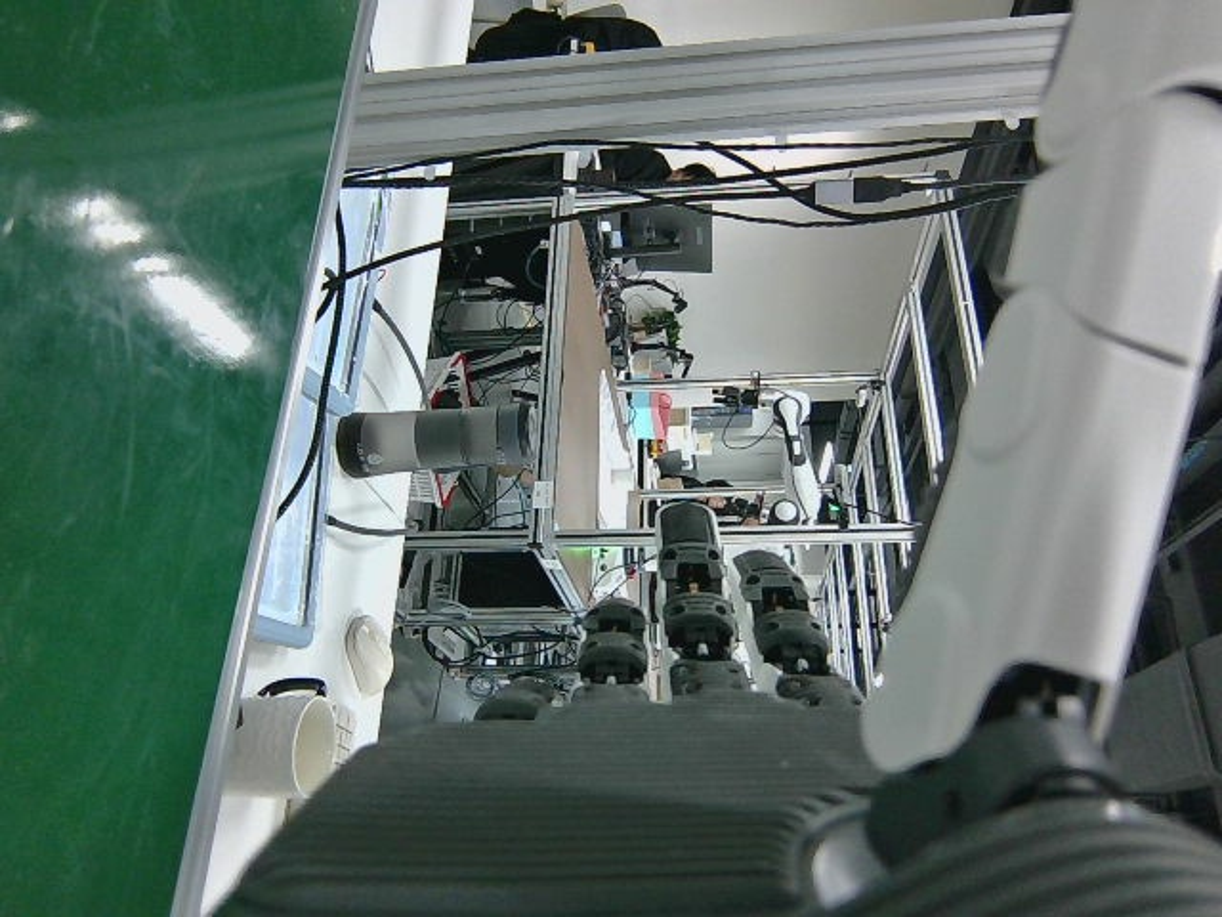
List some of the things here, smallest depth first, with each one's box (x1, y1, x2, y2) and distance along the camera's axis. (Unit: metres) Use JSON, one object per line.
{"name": "green board", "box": [0, 0, 357, 917], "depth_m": 0.273}
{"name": "white ribbed cup", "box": [227, 695, 336, 799], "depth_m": 0.732}
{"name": "gray black tumbler", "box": [336, 405, 533, 478], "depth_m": 1.037}
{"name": "white computer mouse", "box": [346, 615, 393, 695], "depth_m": 1.051}

